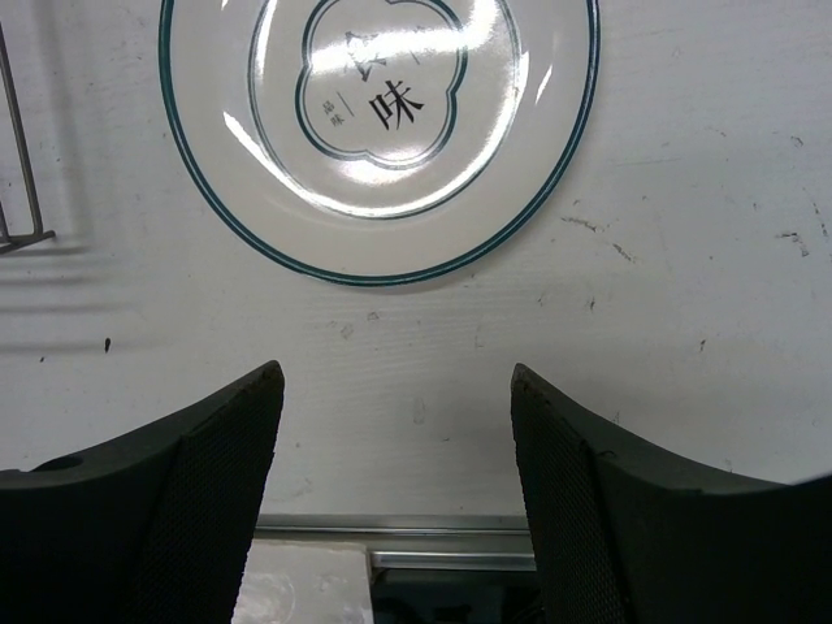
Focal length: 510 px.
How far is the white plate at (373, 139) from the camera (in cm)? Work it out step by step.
Actual size ≈ 16.9 cm
Edges: (178, 143), (576, 143)
Size in pixels = 576 - 178 = 398 px
Depth = focal length · actual size / size in pixels = 510 · 16.9 / 398 = 21.7 cm
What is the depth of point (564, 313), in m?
0.228
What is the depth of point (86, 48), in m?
0.236
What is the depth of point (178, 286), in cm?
25.5
